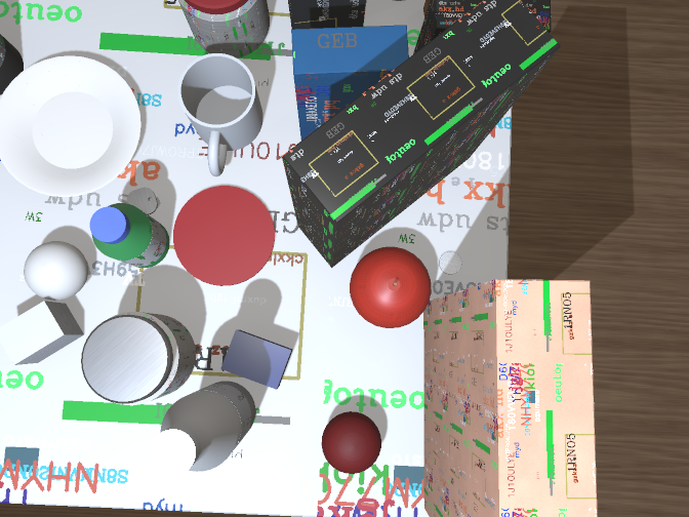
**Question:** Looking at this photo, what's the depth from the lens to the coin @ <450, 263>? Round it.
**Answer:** Roughly 27 inches.

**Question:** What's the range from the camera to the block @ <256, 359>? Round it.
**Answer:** Close to 25 inches.

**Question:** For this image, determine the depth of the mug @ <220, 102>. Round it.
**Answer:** Depth: 27 inches.

